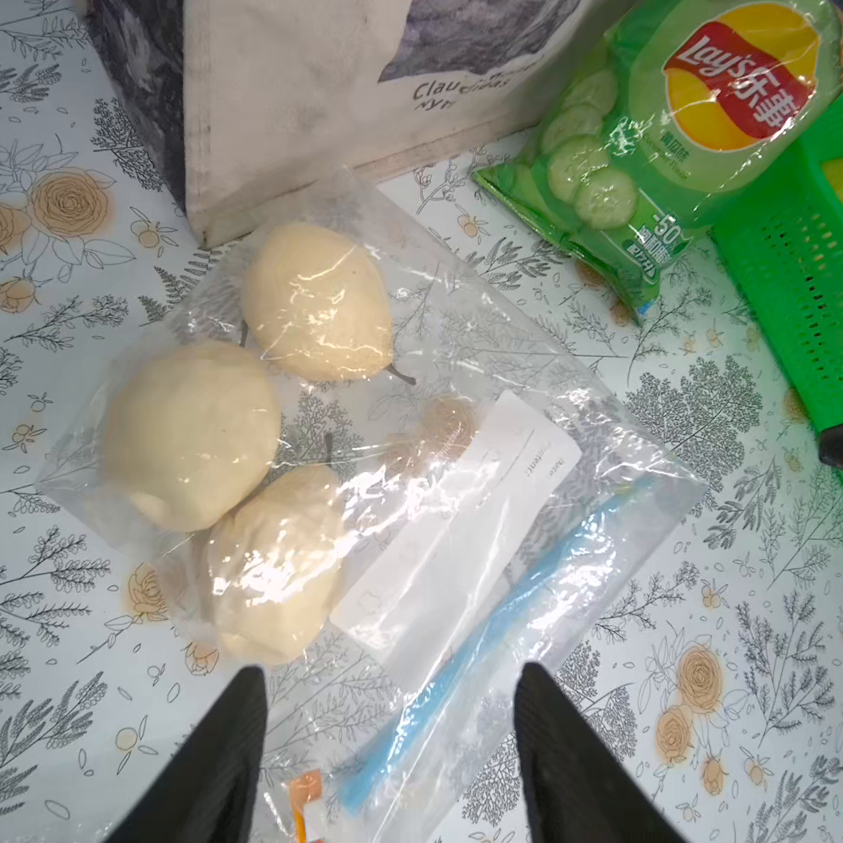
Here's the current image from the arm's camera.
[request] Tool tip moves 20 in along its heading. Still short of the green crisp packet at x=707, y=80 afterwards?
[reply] no
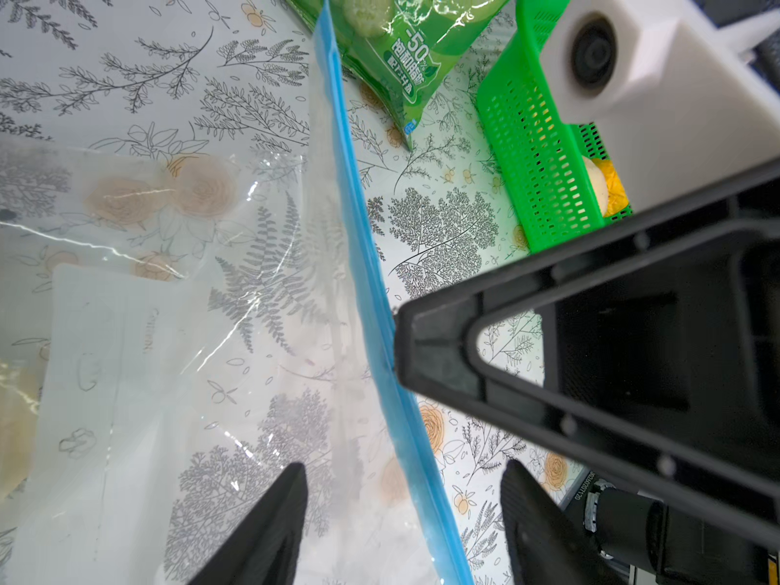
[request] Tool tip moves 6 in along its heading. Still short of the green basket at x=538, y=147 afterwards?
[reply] yes
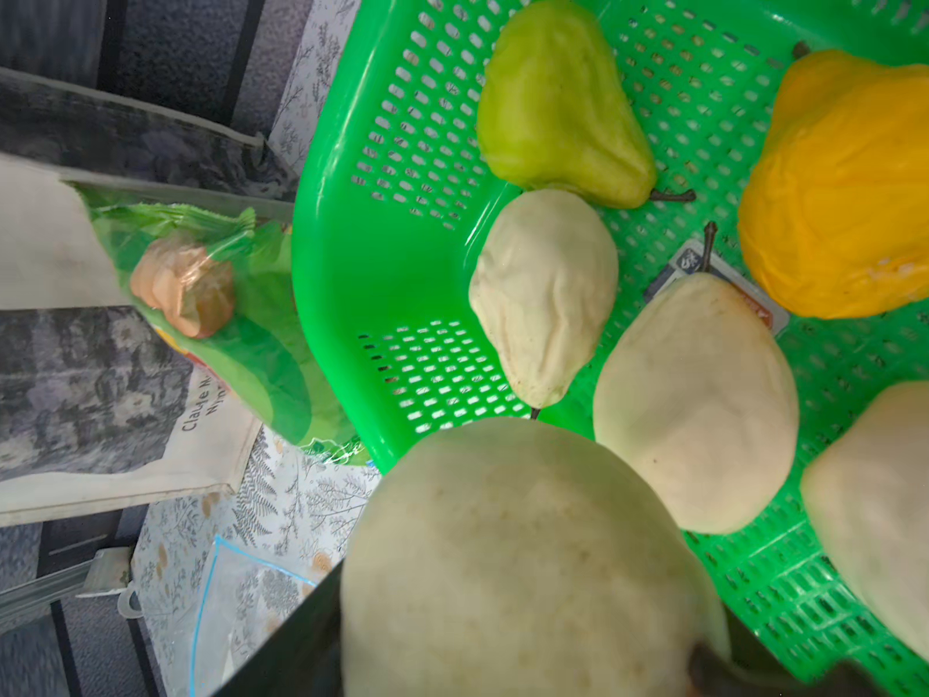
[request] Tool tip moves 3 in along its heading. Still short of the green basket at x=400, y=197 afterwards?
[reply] yes
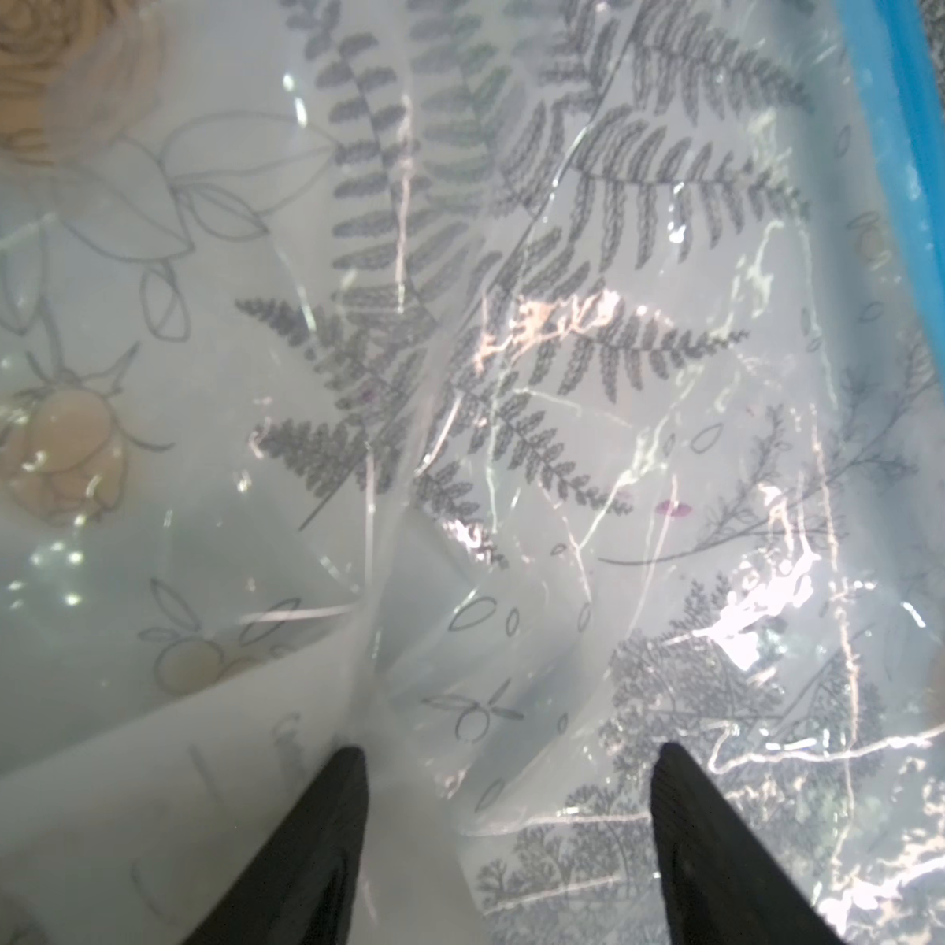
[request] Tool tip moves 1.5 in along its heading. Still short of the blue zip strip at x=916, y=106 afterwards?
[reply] yes
